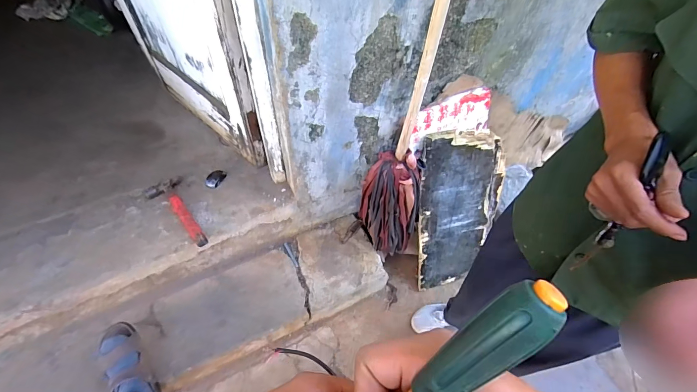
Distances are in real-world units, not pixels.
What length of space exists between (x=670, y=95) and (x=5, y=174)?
70.03 inches

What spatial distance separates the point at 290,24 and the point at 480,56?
2.178 feet

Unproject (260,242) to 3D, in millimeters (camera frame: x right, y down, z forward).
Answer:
(-333, 175, 1297)

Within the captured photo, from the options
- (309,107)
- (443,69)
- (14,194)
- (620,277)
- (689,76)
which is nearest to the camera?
(689,76)

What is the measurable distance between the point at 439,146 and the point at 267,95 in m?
0.619

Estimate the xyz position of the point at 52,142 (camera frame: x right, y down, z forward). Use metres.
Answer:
(-1.104, -0.198, 1.277)

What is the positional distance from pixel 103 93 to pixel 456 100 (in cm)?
136.9

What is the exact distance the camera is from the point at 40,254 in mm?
1062

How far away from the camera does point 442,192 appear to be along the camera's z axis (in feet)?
4.232

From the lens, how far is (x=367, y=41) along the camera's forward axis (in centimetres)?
83.8

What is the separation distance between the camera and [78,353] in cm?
111.0

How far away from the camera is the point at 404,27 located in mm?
859

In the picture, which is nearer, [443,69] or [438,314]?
[443,69]

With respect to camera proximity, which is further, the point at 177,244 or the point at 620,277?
the point at 177,244

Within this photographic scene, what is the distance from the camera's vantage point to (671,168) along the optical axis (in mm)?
363

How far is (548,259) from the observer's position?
2.097 feet

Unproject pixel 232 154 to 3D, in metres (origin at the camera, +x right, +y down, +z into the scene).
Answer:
(-0.446, -0.161, 1.323)

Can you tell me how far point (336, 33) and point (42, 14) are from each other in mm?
1947

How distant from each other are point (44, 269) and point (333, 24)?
43.80 inches

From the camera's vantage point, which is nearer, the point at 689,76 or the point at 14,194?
the point at 689,76

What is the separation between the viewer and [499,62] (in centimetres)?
115.5

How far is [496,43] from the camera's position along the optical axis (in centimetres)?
107.7

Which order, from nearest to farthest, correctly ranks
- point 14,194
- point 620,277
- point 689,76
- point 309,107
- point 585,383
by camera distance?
point 689,76, point 620,277, point 309,107, point 14,194, point 585,383
